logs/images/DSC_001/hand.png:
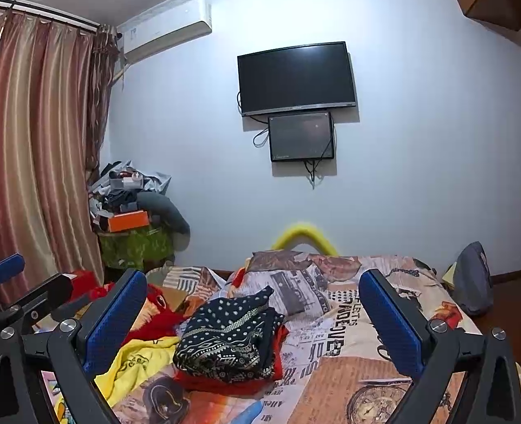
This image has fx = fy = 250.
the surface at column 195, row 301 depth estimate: 1.04 m
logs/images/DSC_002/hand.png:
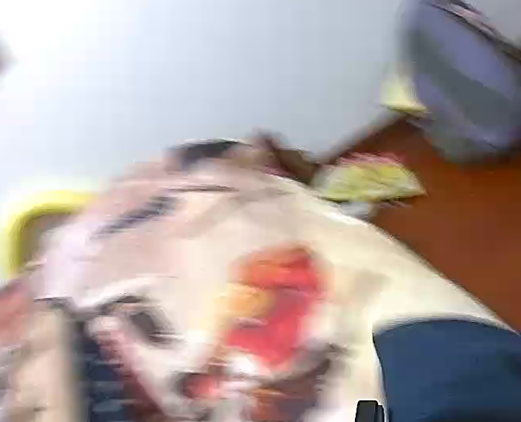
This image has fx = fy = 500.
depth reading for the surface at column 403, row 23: 1.32 m
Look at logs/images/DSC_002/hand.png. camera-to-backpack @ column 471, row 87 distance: 1.14 m
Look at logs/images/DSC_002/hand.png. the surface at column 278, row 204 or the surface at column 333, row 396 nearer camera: the surface at column 333, row 396
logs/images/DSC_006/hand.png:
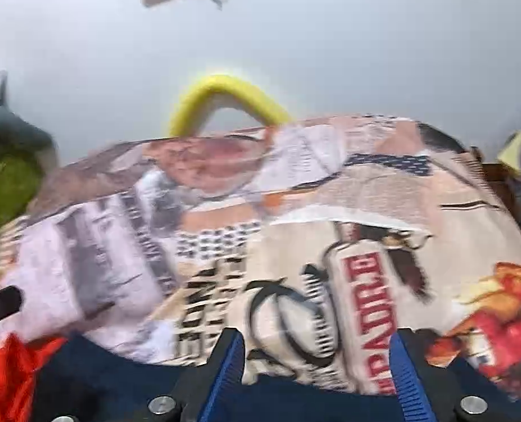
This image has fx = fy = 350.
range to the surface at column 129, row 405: 0.24 m
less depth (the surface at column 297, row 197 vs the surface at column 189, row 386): the surface at column 189, row 386
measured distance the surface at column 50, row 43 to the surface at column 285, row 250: 1.43 m
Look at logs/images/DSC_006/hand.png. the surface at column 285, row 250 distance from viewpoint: 0.37 m
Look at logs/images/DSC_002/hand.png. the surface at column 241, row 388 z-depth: 0.40 m
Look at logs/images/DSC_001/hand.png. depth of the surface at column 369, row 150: 1.41 m
